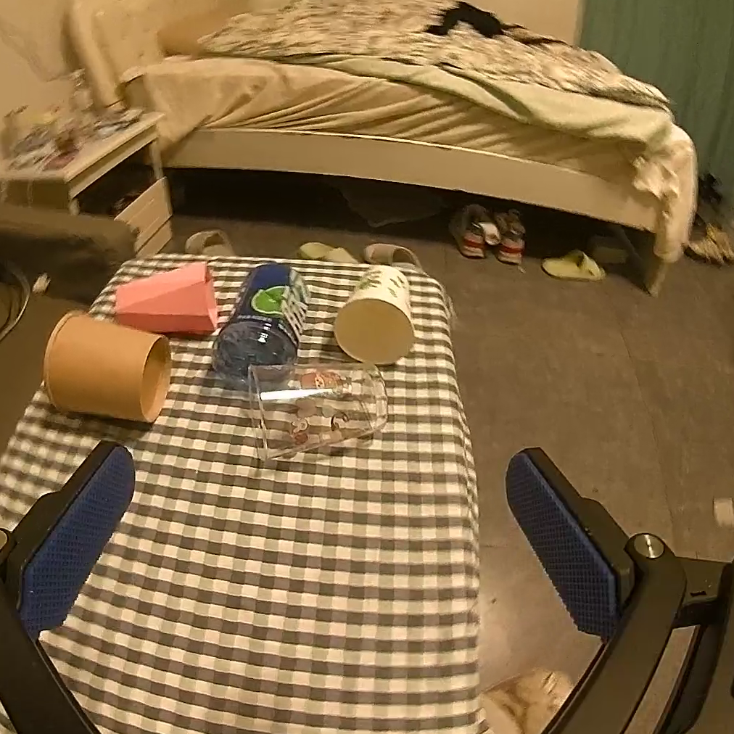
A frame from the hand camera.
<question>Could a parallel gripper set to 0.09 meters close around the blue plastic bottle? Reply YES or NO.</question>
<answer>YES.</answer>
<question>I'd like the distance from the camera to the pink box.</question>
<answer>0.408 meters.</answer>
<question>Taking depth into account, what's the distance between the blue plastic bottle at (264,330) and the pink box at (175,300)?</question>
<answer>0.107 meters.</answer>
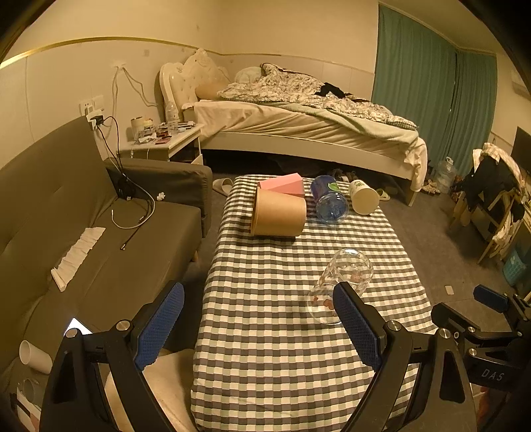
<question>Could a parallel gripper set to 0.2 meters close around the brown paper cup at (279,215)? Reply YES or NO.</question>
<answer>YES.</answer>
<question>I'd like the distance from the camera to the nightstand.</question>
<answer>0.987 meters.</answer>
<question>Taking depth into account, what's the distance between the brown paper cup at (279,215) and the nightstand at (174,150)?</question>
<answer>0.905 meters.</answer>
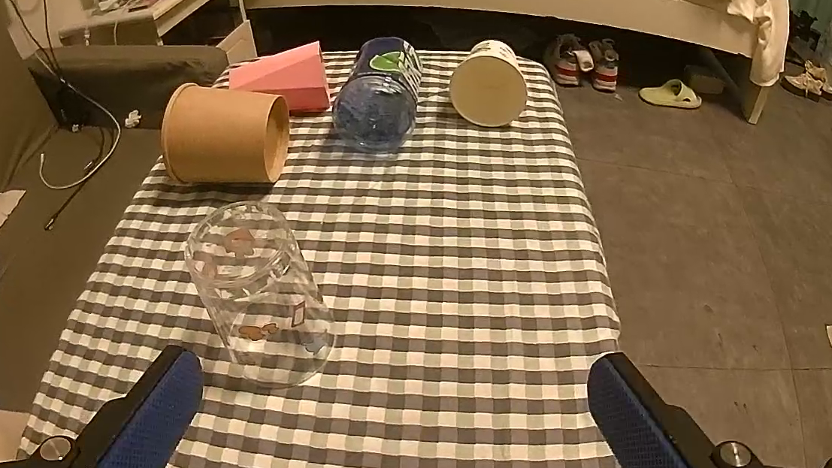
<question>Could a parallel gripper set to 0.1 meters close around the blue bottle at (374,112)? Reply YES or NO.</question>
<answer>YES.</answer>
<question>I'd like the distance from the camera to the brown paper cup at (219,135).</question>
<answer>0.334 meters.</answer>
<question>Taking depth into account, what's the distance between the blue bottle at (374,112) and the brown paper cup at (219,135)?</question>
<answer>0.128 meters.</answer>
